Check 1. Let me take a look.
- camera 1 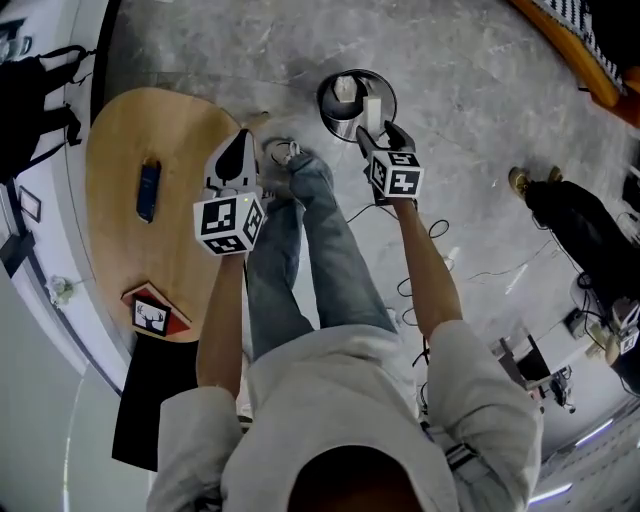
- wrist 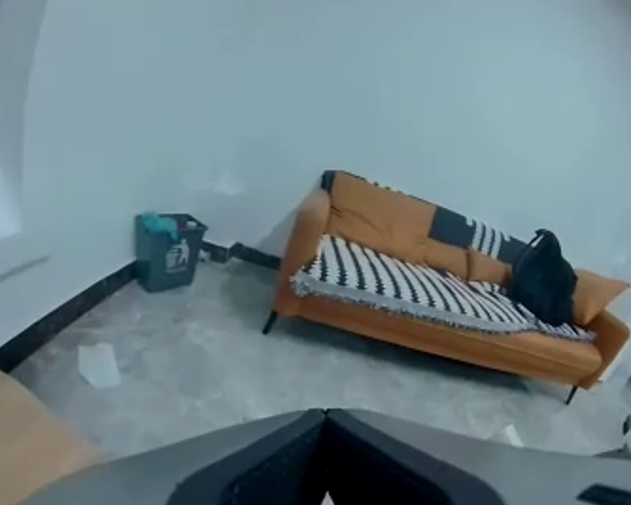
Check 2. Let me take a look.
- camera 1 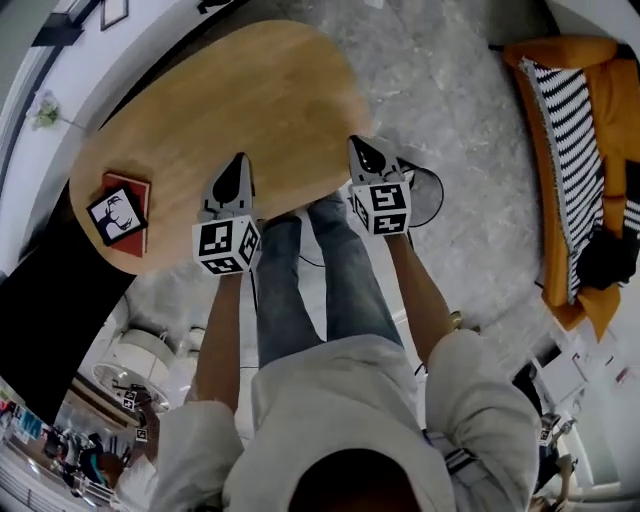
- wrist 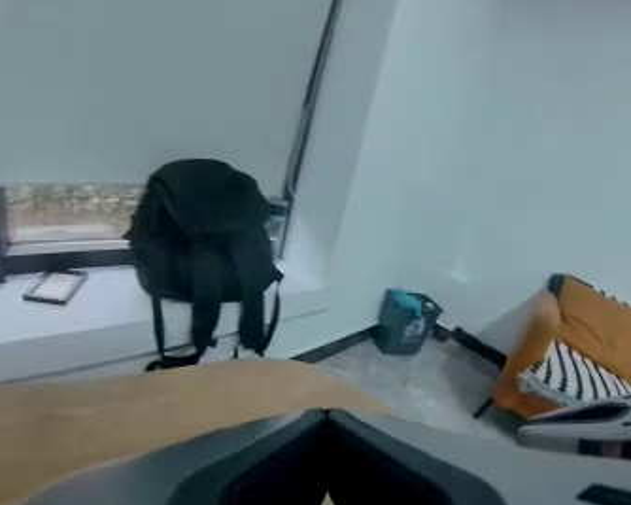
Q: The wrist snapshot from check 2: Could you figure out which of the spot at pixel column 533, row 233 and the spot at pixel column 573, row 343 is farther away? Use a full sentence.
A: Between the spot at pixel column 533, row 233 and the spot at pixel column 573, row 343, the one lying at greater depth is the spot at pixel column 533, row 233.
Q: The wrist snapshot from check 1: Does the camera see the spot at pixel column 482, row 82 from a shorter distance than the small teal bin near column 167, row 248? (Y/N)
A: N
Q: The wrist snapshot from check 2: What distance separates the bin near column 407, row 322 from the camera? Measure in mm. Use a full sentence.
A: The bin near column 407, row 322 has a depth from the camera of 1251mm.
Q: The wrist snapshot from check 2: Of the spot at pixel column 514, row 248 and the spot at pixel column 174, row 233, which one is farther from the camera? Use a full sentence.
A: Of the spot at pixel column 174, row 233 and the spot at pixel column 514, row 248, the more remote from the camera is the spot at pixel column 514, row 248.
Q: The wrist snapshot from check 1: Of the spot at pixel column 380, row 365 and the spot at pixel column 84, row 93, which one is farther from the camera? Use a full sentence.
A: Of the spot at pixel column 84, row 93 and the spot at pixel column 380, row 365, the more distant from the viewpoint is the spot at pixel column 380, row 365.
